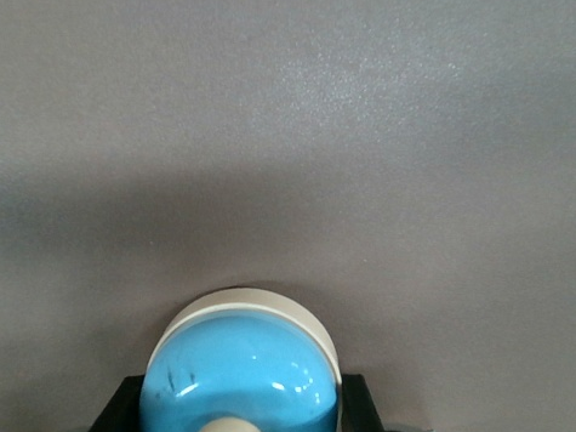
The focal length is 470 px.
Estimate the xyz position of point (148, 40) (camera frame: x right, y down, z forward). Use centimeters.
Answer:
(-4.3, -5.4, 14.3)

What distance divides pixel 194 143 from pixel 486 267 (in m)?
0.108

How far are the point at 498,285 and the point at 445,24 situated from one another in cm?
9.0

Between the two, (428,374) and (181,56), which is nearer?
(181,56)

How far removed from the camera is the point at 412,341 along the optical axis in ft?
0.541

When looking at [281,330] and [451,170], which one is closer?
[281,330]

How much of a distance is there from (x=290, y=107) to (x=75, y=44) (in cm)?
6.8

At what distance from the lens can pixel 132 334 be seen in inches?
6.08

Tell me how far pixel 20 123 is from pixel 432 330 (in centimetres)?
15.2

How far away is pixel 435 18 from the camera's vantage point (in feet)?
0.494

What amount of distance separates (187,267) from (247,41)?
7.4cm

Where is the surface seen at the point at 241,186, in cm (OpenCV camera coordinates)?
(-1.5, -1.0, 15.2)

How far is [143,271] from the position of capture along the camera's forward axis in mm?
152

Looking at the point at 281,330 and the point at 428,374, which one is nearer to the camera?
the point at 281,330

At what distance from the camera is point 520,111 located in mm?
157

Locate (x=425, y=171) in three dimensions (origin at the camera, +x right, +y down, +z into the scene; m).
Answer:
(0.045, -0.015, 0.157)

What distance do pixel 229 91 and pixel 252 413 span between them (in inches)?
3.75

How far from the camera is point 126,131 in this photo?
0.146 metres

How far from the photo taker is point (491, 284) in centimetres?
16.5

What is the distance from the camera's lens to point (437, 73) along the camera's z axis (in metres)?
0.153

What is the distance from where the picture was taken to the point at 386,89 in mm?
152
